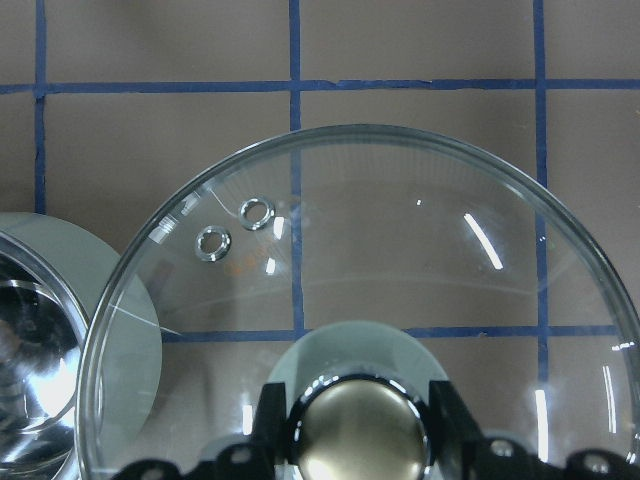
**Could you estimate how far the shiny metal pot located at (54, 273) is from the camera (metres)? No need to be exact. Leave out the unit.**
0.31

